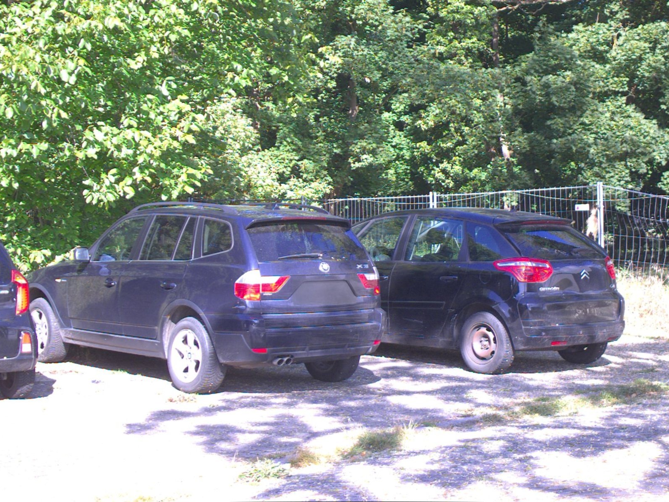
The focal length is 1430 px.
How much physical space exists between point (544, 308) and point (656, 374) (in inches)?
63.1

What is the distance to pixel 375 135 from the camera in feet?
125

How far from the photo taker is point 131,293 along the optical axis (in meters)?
13.4

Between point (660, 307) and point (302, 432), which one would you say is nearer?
point (302, 432)

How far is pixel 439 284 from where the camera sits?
14777 millimetres

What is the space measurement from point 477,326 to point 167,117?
693cm

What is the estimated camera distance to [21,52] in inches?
741

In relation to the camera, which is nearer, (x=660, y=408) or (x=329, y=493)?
(x=329, y=493)

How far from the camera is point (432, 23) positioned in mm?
44297

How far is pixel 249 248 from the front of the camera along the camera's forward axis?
12365mm

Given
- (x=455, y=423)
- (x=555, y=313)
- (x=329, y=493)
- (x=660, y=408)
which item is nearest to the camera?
(x=329, y=493)

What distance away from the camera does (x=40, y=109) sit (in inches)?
714

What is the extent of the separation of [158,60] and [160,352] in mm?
7056

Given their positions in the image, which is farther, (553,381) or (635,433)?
(553,381)

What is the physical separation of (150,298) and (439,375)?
10.2 ft

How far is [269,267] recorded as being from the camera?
1215cm

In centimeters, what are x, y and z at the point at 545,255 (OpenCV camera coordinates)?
(211, 4, 1425)

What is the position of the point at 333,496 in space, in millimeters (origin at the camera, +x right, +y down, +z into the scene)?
(-9, 1403, 8238)

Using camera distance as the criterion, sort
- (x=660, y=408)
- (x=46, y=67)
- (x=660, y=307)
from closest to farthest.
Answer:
(x=660, y=408) → (x=46, y=67) → (x=660, y=307)

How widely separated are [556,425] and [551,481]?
111 inches

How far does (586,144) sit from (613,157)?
82cm

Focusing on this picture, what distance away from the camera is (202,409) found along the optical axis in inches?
469

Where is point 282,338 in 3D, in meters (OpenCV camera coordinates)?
(-0.44, 0.74, 12.20)
